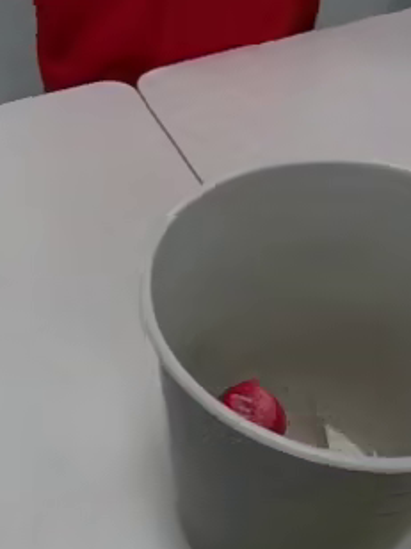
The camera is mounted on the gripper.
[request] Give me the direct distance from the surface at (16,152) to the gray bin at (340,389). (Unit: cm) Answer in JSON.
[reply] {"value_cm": 47.6}
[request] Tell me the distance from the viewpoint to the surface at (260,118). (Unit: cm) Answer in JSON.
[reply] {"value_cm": 87.2}
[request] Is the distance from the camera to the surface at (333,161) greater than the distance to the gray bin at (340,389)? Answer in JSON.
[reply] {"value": false}
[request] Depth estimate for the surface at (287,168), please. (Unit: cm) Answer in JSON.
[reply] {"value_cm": 42.7}
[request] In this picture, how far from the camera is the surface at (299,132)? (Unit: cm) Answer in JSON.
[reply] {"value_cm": 85.4}
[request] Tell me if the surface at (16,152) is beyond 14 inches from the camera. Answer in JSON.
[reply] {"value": true}
